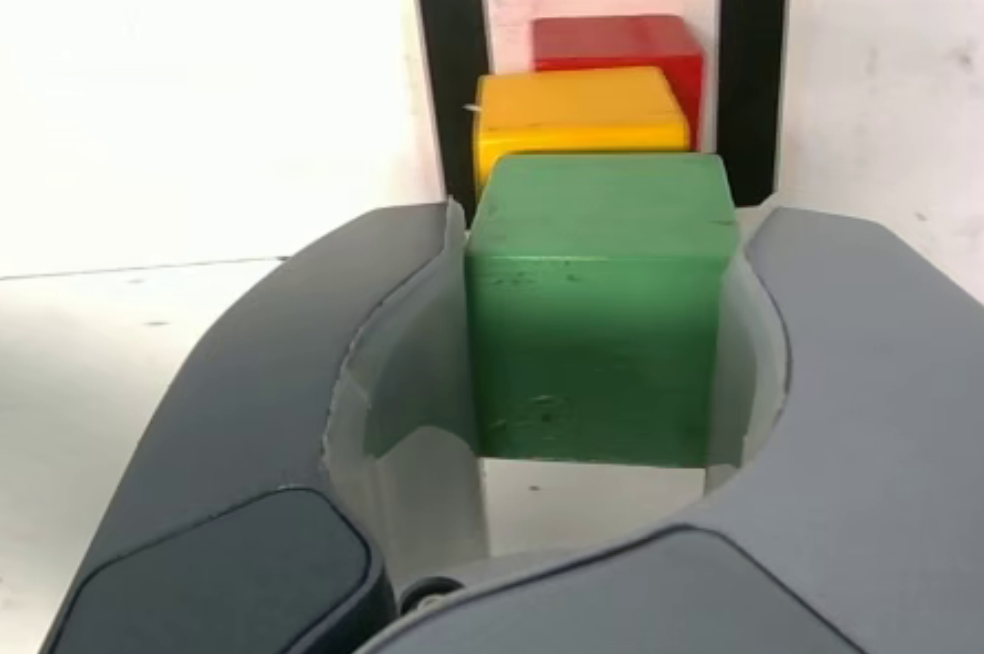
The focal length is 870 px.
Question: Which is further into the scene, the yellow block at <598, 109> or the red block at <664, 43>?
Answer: red block

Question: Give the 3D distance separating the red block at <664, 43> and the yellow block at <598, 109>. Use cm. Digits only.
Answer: 4.3

